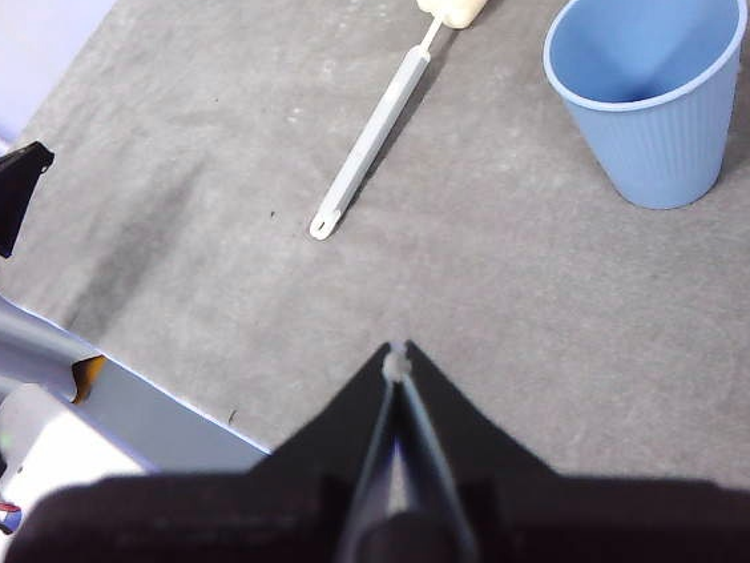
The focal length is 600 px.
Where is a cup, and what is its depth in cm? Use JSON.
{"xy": [644, 47], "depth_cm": 31.0}
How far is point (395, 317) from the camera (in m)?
0.377
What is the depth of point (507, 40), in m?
0.444
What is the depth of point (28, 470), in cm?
44.9
